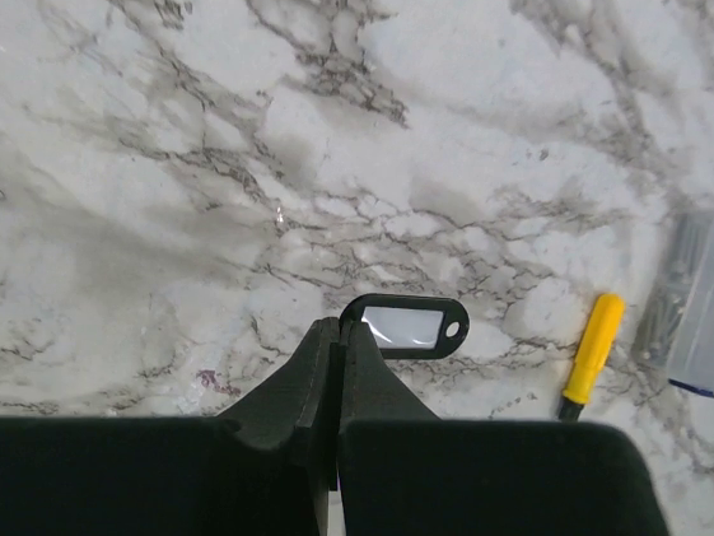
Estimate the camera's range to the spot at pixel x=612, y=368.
38.6 cm
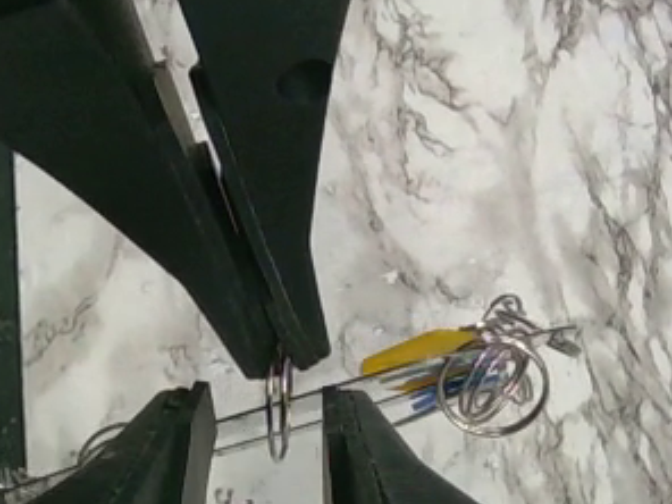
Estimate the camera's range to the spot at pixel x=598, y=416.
44.8 cm
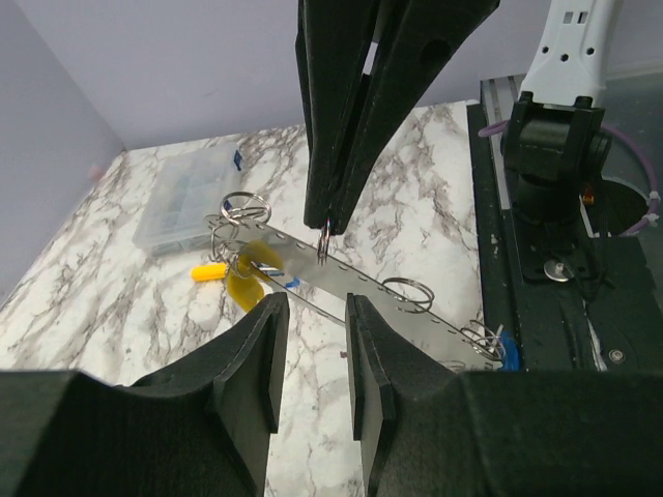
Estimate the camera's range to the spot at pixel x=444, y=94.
69.5 cm
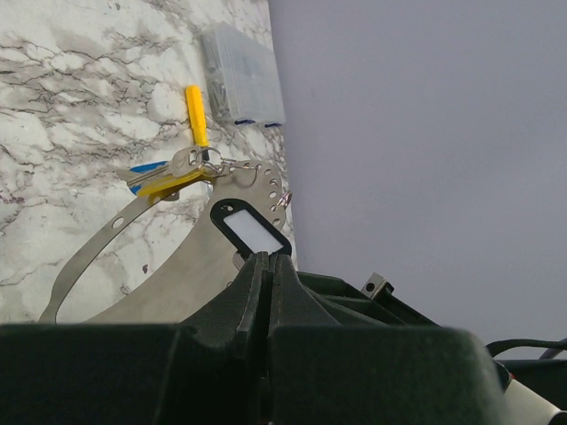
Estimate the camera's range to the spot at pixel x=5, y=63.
26.7 cm
